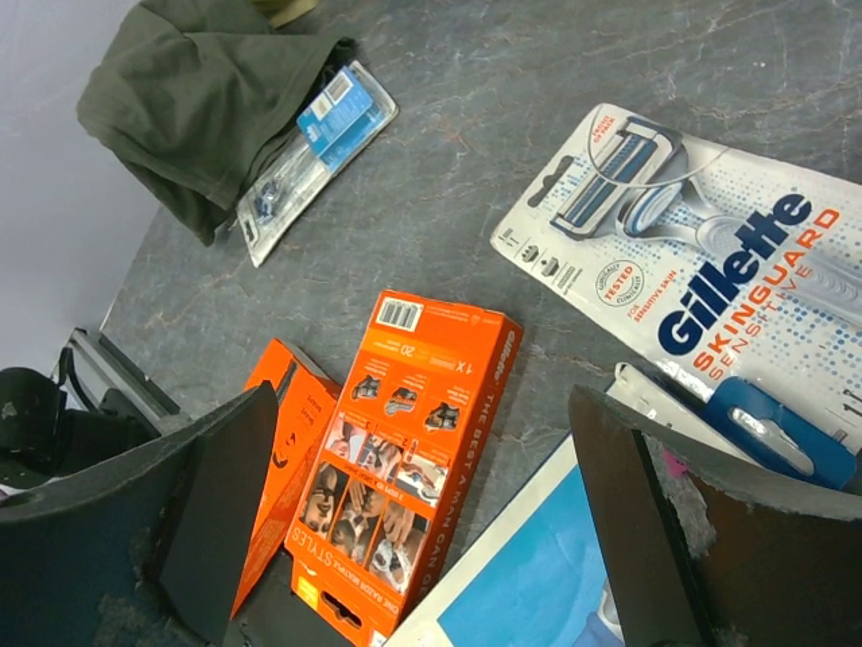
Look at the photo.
**Question:** To slide the Gillette blister pack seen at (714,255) toward the centre of the photo, which side of it should I push, left or right?
**Answer:** right

**Question:** Suppose a hand presses on the camera-view left side of the Gillette blister pack and shoves it sideways; will the Gillette blister pack go away from the gripper or toward the gripper?
**Answer:** away from the gripper

